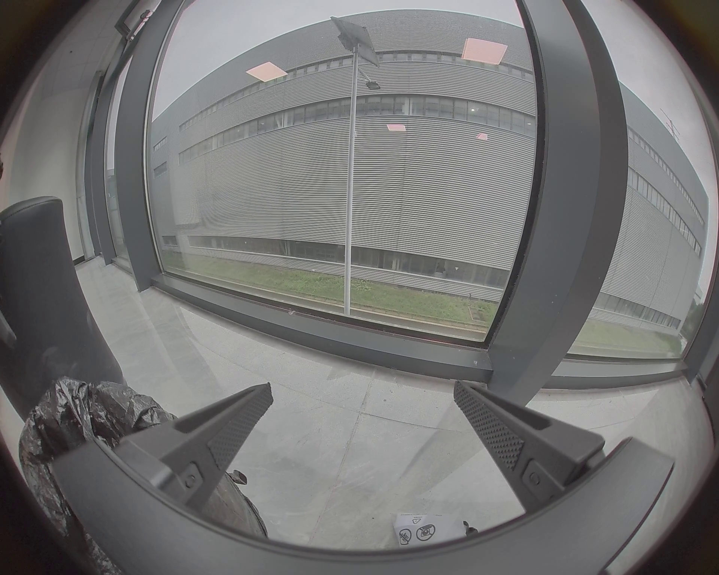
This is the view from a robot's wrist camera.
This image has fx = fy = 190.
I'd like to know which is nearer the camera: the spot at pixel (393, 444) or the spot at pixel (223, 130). The spot at pixel (393, 444).
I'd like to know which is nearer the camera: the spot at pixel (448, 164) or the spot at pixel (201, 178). The spot at pixel (448, 164).
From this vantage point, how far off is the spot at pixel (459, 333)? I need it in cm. Roughly 40.9 cm.
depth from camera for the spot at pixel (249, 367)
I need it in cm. Roughly 38.4 cm.
